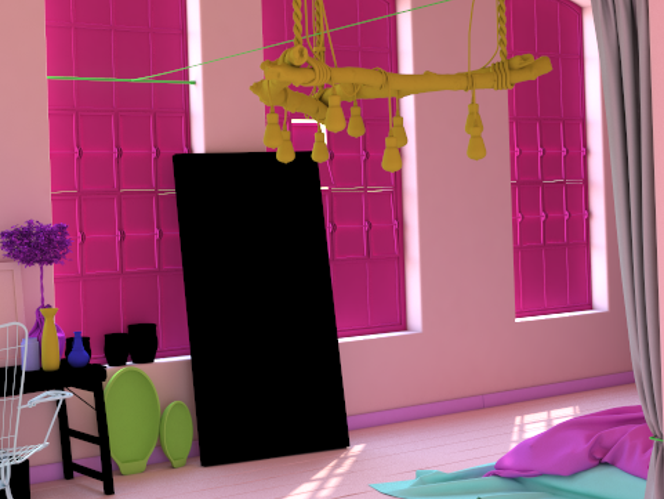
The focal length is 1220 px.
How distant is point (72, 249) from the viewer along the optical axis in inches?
337

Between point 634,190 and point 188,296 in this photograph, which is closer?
point 634,190

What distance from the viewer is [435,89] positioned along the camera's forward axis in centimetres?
629

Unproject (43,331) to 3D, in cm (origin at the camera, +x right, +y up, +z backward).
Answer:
(-180, -51, -759)

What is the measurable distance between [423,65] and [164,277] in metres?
2.91

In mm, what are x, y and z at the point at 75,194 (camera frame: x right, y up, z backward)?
(-1809, 389, -8552)

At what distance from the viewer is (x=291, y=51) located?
554 cm

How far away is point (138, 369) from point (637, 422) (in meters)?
3.29

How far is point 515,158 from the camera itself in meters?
11.2

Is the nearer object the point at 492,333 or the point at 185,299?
the point at 185,299

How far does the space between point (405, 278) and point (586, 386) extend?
7.34ft

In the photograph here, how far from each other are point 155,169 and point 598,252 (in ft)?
15.6

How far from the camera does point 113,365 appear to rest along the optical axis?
8.57 meters

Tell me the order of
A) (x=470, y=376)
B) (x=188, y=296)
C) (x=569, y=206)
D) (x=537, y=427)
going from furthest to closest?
(x=569, y=206), (x=470, y=376), (x=537, y=427), (x=188, y=296)

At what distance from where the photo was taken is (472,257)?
10.6 meters

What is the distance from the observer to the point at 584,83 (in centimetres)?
1172

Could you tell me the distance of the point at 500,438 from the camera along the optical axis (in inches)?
364

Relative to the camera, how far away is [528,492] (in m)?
7.37

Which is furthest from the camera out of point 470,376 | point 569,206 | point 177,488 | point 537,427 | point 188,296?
point 569,206

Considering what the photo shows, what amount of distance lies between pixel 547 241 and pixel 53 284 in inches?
199

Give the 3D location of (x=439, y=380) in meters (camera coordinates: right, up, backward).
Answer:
(0.90, -1.10, -10.36)

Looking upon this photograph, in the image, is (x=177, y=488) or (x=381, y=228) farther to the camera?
(x=381, y=228)

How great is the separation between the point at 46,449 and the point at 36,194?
1.72 m
